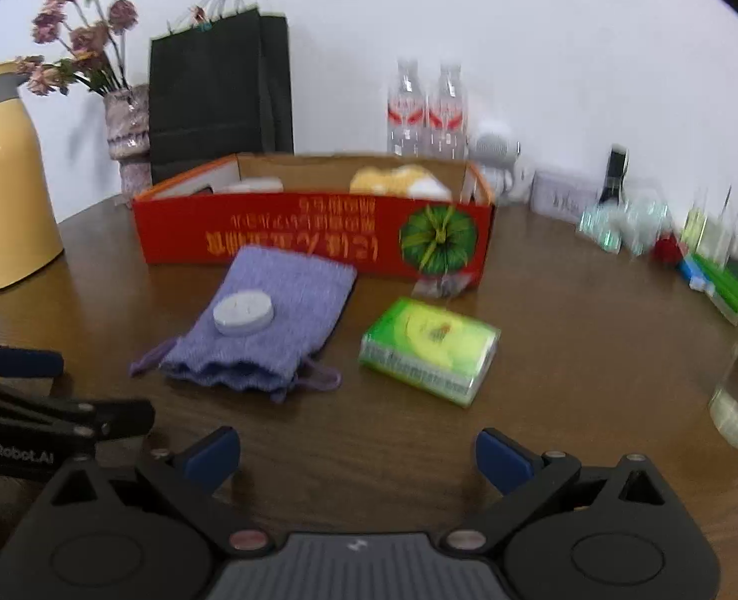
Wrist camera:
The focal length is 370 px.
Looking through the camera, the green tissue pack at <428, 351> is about 18.6 cm away.
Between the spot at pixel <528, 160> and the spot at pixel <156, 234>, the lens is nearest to the spot at pixel <156, 234>.
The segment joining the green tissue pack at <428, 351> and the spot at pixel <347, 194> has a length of 13.6 cm.
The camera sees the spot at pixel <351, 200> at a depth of 26.5 cm.
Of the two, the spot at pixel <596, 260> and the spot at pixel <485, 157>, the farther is the spot at pixel <485, 157>.
